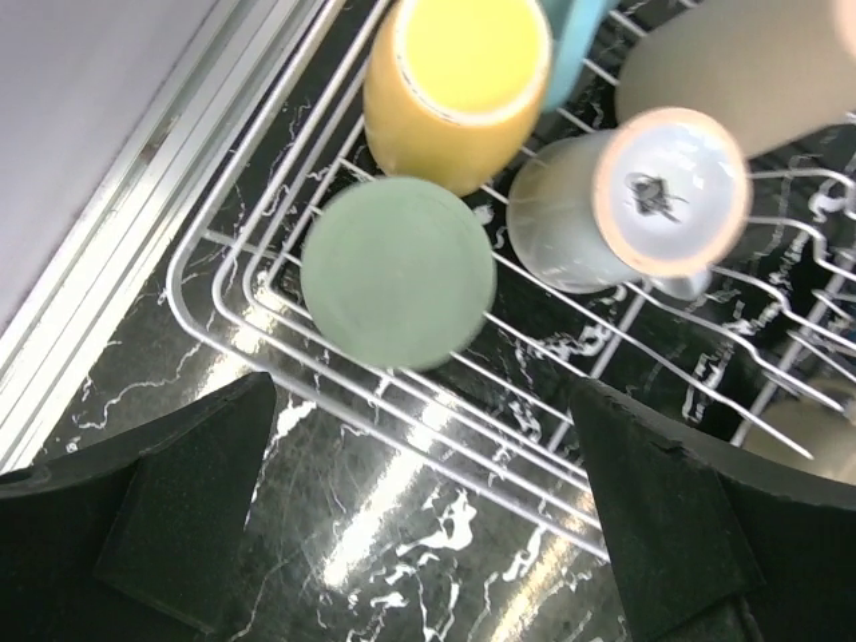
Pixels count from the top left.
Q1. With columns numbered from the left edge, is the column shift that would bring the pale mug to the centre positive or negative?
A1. Negative.

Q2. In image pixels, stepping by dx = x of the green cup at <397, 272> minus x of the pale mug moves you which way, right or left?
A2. Left.

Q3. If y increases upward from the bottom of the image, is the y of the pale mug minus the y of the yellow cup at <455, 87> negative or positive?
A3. Negative.

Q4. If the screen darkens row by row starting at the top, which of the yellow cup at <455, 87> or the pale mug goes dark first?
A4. The yellow cup.

